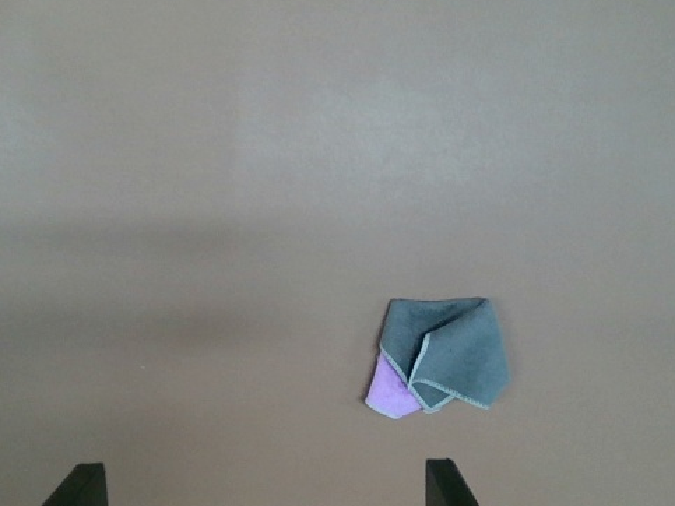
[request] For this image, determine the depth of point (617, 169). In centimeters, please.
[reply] 58.2 cm
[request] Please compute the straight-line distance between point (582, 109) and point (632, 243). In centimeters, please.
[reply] 15.3 cm
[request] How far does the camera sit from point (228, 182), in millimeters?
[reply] 555 mm
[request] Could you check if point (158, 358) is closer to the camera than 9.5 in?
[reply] no
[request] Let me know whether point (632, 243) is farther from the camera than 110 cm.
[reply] no
